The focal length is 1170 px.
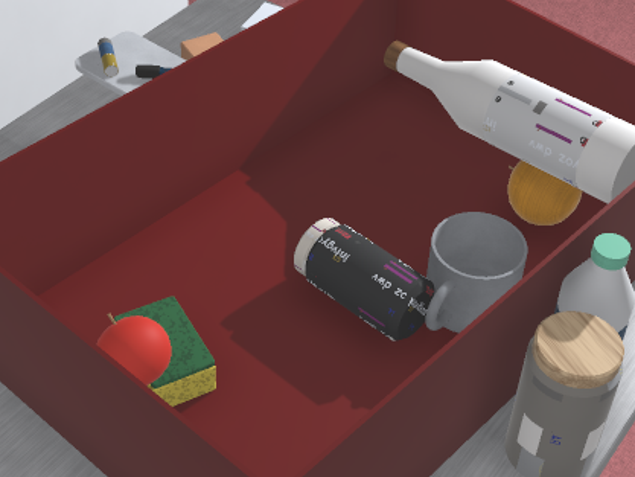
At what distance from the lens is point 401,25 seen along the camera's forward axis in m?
1.336

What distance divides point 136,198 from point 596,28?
1.859 metres

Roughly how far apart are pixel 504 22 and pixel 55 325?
0.596 meters

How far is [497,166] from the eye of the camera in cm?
127.3

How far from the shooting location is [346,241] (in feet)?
3.566

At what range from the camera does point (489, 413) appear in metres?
1.020

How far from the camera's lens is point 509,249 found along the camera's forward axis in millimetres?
1111

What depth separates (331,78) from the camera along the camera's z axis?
130.0 cm

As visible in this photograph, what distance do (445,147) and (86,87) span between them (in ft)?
1.362

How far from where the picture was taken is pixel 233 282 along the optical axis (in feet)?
3.723

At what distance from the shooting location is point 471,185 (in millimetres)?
1250

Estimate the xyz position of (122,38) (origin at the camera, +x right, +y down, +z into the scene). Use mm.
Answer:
(-207, -212, 1262)

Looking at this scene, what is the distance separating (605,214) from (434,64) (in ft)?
0.980

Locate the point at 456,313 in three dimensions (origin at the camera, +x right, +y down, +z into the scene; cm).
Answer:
(12.9, 6.9, 108.0)

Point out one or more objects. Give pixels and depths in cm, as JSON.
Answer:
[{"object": "mug", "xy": [472, 255], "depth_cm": 114.3}, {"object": "bottle", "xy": [533, 121], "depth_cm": 110.6}, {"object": "jar", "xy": [564, 396], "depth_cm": 89.2}]
